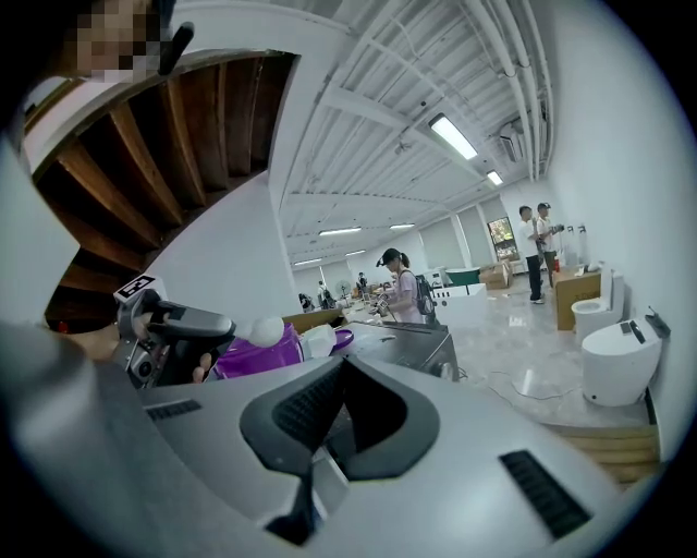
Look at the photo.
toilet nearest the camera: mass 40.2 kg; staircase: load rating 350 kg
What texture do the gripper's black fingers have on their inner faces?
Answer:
A fine raised grid
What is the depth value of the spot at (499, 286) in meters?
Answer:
It's roughly 3.3 metres from the lens.
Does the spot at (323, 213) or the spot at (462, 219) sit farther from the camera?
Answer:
The spot at (462, 219) is further away.
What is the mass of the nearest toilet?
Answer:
40.2 kg
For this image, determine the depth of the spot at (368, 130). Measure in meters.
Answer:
Approximately 1.5 metres.
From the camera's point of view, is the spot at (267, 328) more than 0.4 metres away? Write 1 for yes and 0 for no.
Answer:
0
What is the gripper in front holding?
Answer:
The gripper in front isn't holding anything.
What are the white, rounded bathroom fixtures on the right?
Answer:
Toilets
